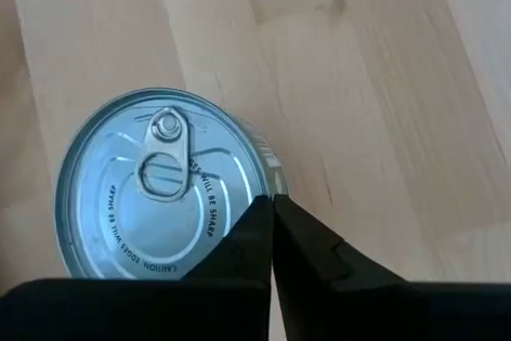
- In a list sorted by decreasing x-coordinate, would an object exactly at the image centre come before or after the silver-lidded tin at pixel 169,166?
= before
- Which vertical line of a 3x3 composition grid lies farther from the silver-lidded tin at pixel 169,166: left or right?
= right
